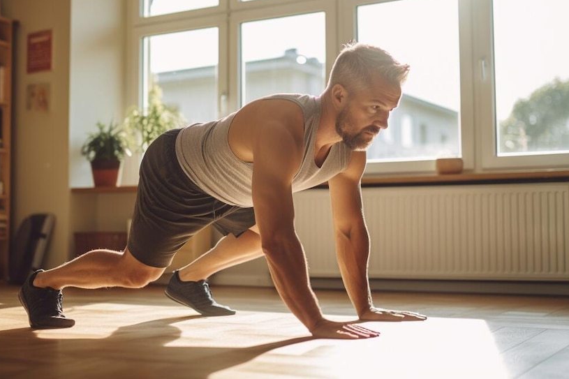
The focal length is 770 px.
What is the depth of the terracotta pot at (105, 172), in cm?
518.0
